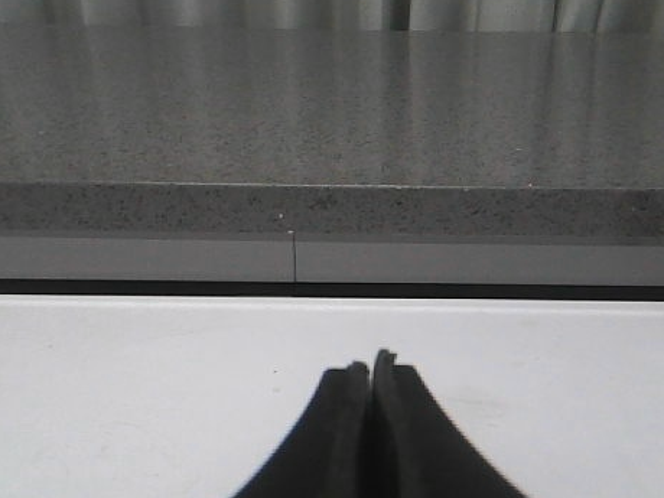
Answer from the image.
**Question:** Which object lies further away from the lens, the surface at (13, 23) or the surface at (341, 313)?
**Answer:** surface at (13, 23)

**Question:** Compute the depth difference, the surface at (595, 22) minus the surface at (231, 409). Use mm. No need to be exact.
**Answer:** 599

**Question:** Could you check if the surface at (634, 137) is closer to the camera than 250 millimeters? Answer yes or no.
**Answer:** No

